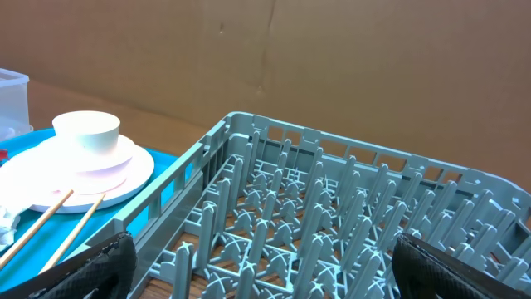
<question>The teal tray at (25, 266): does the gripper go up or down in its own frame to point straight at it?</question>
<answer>Down.</answer>
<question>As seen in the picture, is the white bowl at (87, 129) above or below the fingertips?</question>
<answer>Above.</answer>
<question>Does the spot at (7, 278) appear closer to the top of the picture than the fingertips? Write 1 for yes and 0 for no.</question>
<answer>0.</answer>
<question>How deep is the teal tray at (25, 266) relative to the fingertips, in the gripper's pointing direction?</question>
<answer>11.6 centimetres.</answer>
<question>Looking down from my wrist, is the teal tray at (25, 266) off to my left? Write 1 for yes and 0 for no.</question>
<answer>1</answer>
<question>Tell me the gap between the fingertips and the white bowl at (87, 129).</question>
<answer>33.7 centimetres.</answer>
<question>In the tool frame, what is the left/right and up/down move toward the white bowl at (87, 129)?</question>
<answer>22.5 centimetres to the left, then 4.8 centimetres down.</answer>
